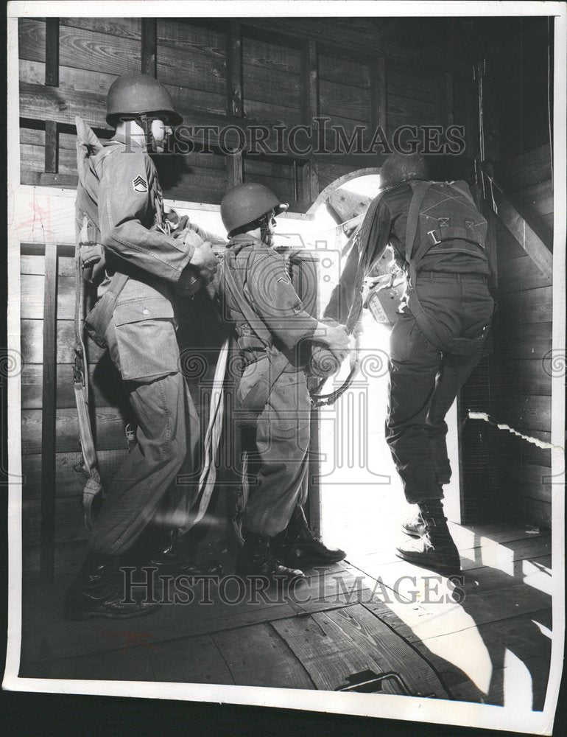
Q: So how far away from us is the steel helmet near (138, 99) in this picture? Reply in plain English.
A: Looks like 1.87 meters.
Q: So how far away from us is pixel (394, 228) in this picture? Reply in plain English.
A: Looks like 1.93 meters.
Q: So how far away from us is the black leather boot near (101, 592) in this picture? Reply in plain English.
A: Looks like 1.87 meters.
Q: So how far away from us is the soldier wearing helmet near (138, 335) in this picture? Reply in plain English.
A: Looks like 1.87 meters.
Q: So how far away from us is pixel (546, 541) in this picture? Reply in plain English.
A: Looks like 1.91 meters.
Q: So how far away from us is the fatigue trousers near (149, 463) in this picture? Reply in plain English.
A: Looks like 1.89 meters.
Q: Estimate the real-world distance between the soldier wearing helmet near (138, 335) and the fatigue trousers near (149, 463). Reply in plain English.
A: Around 0.46 meters.
